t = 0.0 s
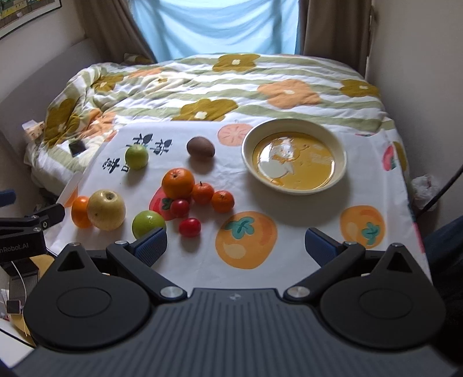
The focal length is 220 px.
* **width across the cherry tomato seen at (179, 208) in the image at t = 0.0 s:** 3 cm
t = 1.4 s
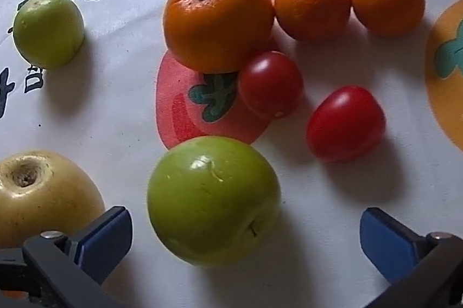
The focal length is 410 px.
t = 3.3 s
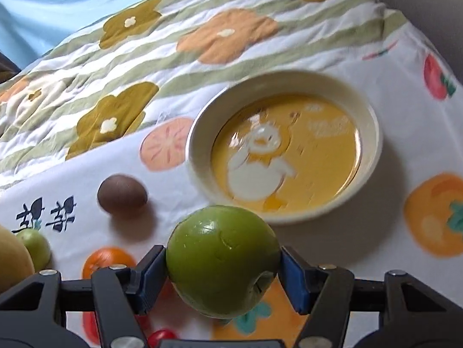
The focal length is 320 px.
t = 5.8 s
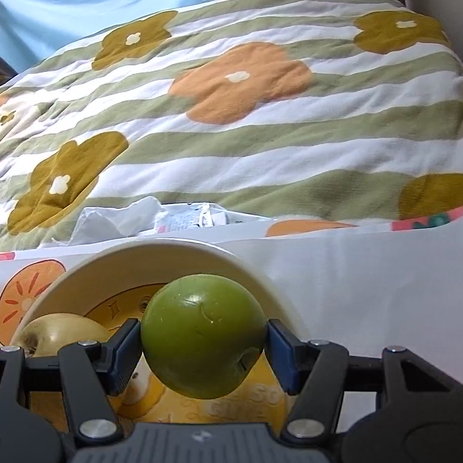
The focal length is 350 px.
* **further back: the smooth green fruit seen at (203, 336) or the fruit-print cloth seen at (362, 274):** the fruit-print cloth
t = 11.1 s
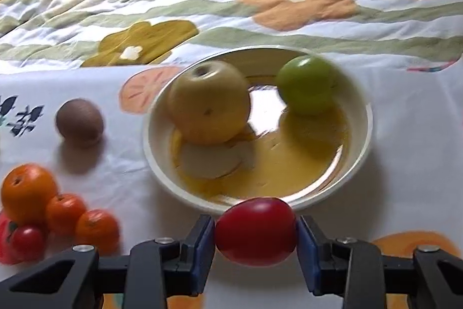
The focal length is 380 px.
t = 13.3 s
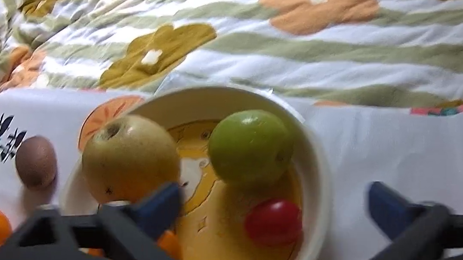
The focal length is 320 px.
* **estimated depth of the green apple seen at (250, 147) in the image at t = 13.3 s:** 19 cm
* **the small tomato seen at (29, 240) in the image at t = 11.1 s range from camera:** 26 cm
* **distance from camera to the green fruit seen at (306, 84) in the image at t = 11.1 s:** 32 cm
